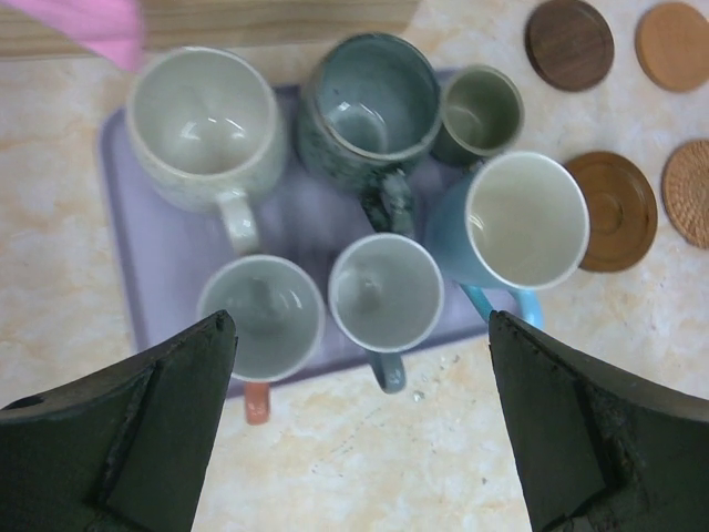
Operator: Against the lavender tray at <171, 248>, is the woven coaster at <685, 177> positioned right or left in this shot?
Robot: right
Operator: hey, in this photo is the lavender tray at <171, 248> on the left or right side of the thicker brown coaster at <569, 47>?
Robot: left
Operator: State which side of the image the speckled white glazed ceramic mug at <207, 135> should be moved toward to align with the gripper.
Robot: right
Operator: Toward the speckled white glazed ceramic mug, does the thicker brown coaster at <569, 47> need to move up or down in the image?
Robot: down
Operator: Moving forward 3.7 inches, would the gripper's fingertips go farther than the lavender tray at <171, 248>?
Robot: nope
